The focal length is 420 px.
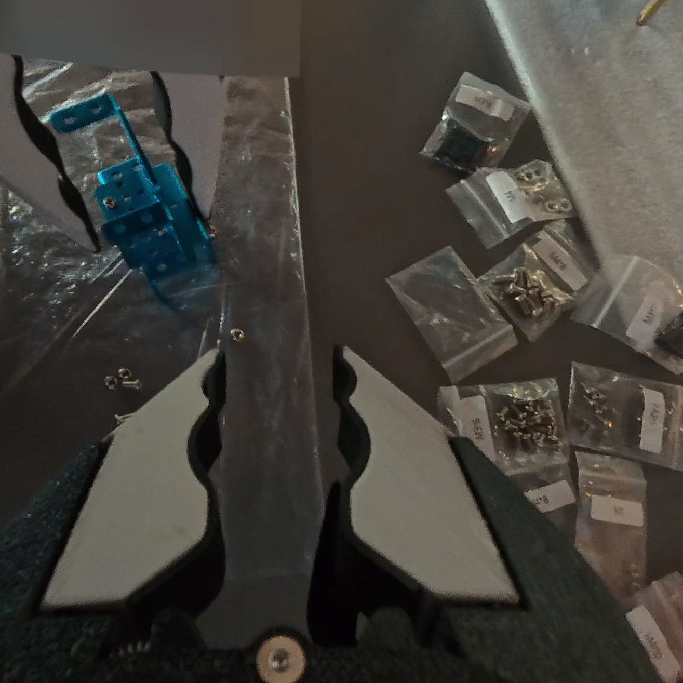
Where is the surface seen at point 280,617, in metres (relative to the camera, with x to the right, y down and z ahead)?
(-0.026, 0.117, 0.160)

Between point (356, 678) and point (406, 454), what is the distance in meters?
0.048

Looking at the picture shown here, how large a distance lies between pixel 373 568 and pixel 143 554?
0.038 metres

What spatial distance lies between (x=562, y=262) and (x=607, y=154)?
0.225 feet

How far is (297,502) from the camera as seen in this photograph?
0.580ft

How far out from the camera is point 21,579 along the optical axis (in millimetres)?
54

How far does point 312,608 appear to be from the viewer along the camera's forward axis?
0.164 meters

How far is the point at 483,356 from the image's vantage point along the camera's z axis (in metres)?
0.213

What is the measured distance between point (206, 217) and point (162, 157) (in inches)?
2.43

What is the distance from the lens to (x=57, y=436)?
168 millimetres

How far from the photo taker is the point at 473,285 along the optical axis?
0.223 meters

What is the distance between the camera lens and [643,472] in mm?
207

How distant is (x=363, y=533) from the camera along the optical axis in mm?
69

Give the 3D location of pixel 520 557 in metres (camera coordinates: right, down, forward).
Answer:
(0.029, 0.036, 0.069)

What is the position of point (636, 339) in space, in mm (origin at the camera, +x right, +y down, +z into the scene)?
(134, 2, 218)

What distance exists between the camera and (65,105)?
0.723ft
